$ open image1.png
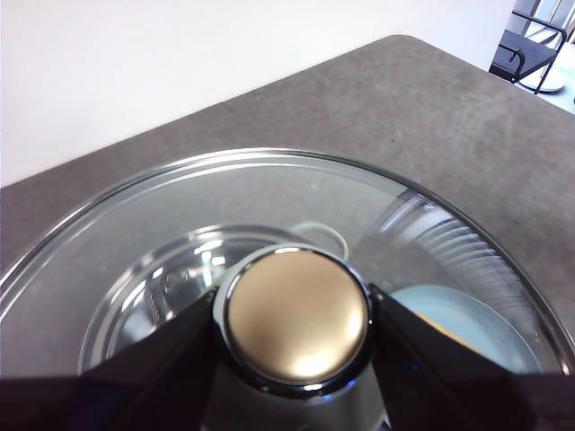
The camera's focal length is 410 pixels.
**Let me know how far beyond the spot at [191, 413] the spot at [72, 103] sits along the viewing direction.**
approx. 52.5 cm

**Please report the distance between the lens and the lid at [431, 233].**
approx. 20.7 cm

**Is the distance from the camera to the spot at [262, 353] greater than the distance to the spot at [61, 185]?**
no

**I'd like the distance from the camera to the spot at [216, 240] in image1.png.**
approx. 20.5 cm

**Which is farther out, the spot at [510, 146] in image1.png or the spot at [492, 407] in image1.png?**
the spot at [510, 146] in image1.png

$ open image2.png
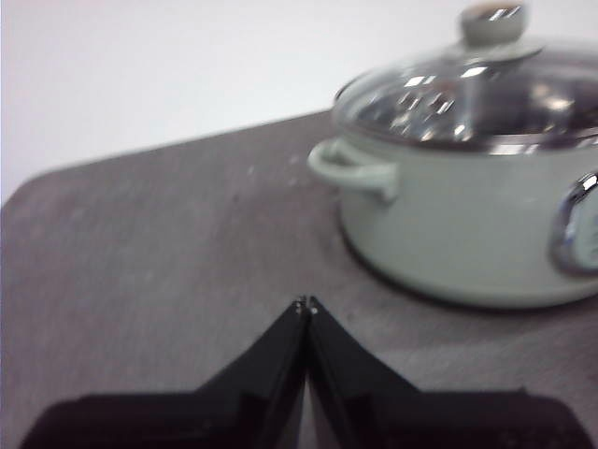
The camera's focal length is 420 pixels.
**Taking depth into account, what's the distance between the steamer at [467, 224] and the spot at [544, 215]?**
approx. 4.0 cm

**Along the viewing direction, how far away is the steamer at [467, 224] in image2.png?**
approx. 25.6 cm

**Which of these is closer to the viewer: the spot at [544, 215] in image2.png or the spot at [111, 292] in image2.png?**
the spot at [544, 215] in image2.png

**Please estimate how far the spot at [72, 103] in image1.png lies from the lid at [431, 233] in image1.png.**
approx. 61.7 cm

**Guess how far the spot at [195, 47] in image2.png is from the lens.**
approx. 71.0 cm

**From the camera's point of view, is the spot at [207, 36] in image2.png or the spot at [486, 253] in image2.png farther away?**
the spot at [207, 36] in image2.png

